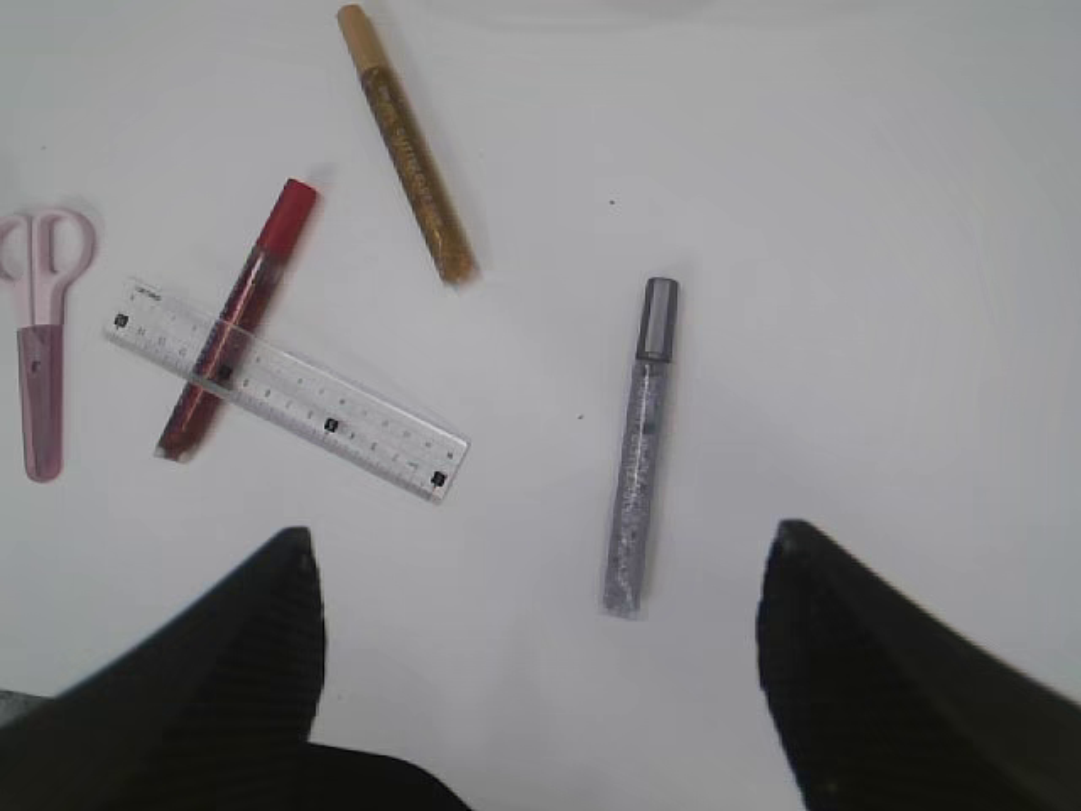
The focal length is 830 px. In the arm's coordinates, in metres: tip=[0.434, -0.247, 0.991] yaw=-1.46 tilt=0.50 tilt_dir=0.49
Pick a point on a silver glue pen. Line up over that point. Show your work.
Silver glue pen: at (639, 448)
Where the gripper would land: (627, 457)
Gap right in the picture ≈ 0.004 m
Gap up in the picture ≈ 0.004 m
Picture right, in the arm's axes = (cos(yaw), sin(yaw)) = (cos(-1.46), sin(-1.46)) = (0.111, -0.994)
Picture up, in the arm's axes = (-sin(yaw), cos(yaw)) = (0.994, 0.111)
Move = gap right × picture right + gap up × picture up = 0.004 × (0.111, -0.994) + 0.004 × (0.994, 0.111) = (0.004, -0.004) m
Target = tip + move = (0.434, -0.247) + (0.004, -0.004) = (0.438, -0.251) m
Distance to move = √(0.004² + (-0.004)²) = 0.006 m
Lined up before the move (within 0.02 m)? 0.006 < 0.02, so yes
